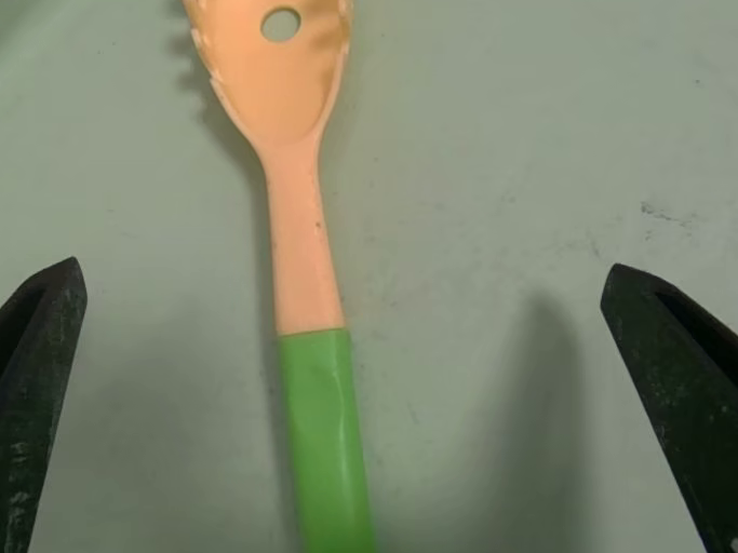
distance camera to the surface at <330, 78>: 15 cm
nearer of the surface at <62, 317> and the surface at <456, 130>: the surface at <62, 317>
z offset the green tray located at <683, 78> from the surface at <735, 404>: 7 cm
